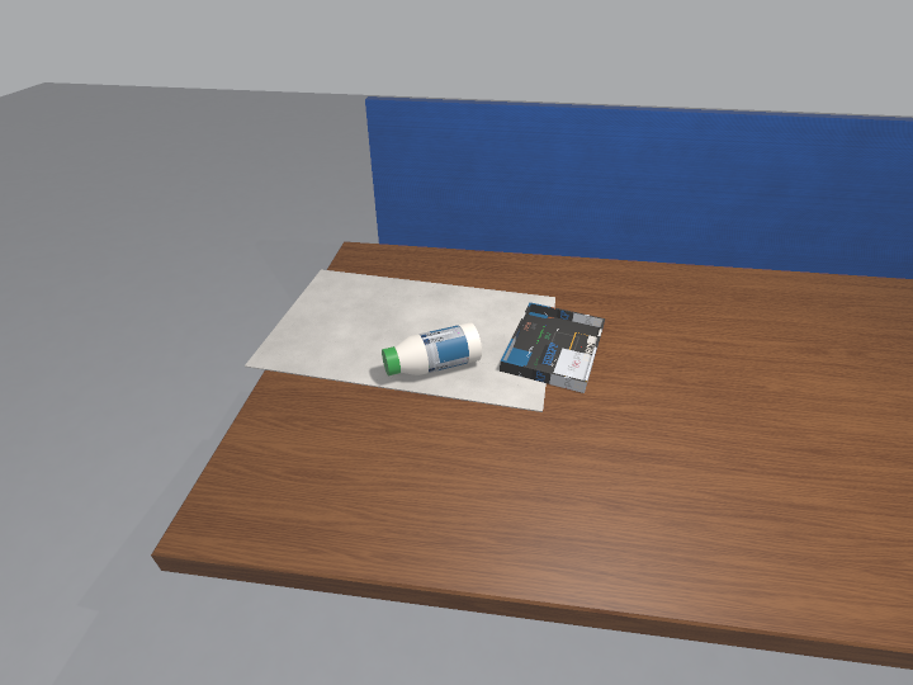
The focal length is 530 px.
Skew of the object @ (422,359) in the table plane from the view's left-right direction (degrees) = 21
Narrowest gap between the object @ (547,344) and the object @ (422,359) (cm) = 2.1
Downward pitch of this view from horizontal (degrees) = 39
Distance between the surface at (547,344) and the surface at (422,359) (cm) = 16.0
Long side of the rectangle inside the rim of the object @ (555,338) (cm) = 11.9
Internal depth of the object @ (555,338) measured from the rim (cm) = 1.3
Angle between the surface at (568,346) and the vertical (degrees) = 90
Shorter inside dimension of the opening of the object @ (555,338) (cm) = 9.1
